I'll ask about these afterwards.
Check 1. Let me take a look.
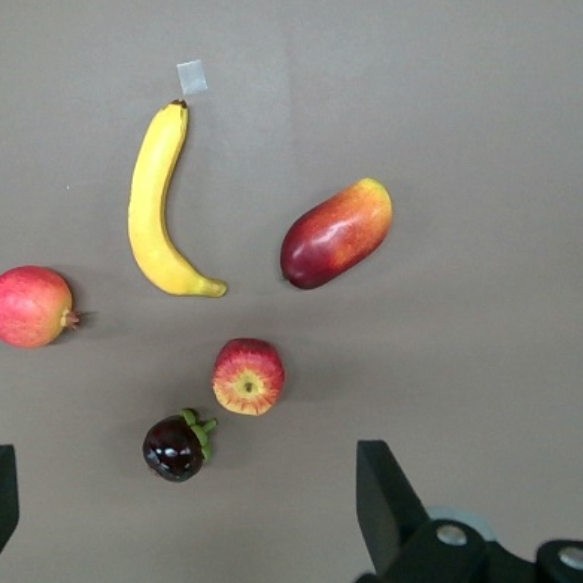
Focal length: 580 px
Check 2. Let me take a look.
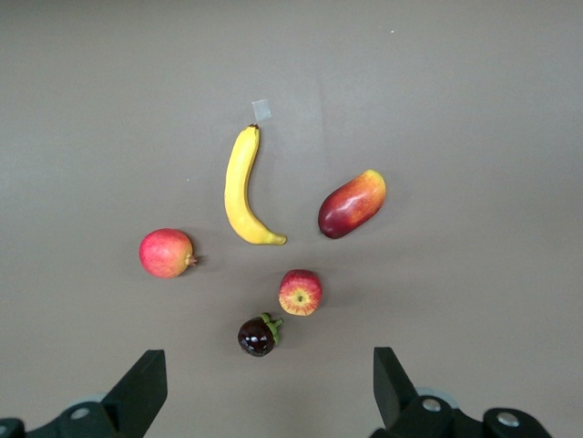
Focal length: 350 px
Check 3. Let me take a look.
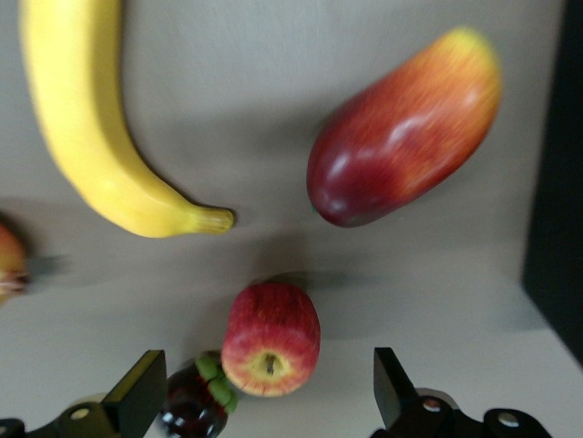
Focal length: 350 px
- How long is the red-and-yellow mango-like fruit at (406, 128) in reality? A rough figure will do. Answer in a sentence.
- The estimate for the length of the red-and-yellow mango-like fruit at (406, 128) is 11 centimetres.
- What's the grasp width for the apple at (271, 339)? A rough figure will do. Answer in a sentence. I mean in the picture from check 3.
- Width-wise, the apple at (271, 339) comes in at 6 centimetres.
